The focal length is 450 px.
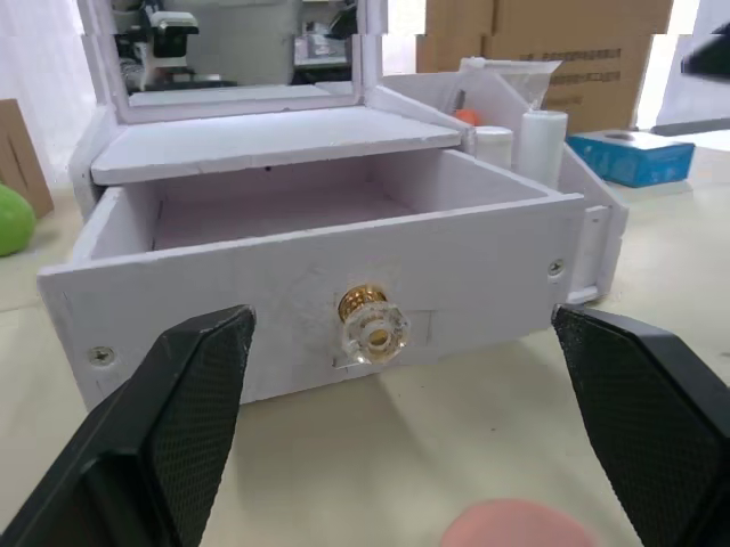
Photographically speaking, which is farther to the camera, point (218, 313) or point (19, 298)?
point (19, 298)

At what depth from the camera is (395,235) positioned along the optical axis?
127 millimetres

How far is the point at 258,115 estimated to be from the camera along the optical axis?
0.946 feet

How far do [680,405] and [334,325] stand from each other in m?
0.088

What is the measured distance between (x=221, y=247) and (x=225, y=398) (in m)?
0.040

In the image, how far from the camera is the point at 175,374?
0.066 m

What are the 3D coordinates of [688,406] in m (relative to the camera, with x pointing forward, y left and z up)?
(0.061, -0.046, -0.019)

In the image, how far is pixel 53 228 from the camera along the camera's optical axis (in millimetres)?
475

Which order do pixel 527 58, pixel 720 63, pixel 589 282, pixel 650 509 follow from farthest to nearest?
pixel 527 58
pixel 589 282
pixel 720 63
pixel 650 509

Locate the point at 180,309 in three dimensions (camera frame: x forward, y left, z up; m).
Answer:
(0.113, 0.045, -0.010)

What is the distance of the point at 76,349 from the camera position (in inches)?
4.37

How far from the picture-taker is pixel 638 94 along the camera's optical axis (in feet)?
2.200

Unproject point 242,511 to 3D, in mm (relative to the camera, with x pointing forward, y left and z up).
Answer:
(171, 45, -92)

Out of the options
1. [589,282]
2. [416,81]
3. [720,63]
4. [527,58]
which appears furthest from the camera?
[527,58]

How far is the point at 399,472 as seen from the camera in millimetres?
184

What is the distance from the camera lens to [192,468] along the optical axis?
6.7 cm

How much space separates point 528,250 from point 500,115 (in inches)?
9.72

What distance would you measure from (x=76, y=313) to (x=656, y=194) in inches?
21.81

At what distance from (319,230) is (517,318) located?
7.9 centimetres

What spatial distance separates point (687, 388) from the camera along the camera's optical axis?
63 mm

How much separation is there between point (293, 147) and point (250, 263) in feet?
0.297

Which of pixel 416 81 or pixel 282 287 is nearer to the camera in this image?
pixel 282 287

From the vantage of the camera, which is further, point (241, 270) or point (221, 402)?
point (241, 270)
